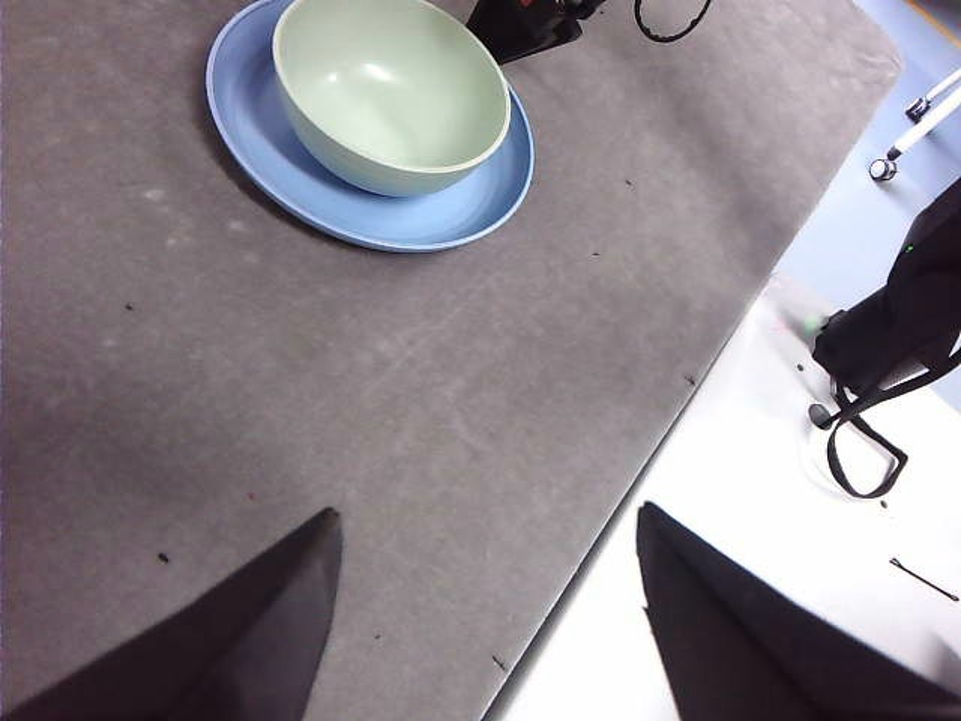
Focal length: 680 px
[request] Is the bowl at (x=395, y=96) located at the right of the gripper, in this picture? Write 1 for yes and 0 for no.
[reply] 0
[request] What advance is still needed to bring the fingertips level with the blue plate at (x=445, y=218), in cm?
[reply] 33.0
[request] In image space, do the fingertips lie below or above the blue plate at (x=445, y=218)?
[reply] below
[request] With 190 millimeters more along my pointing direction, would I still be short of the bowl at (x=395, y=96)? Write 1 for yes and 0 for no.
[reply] 1
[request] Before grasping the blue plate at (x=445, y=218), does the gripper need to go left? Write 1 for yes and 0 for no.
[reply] 1
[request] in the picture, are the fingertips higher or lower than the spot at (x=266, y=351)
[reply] lower
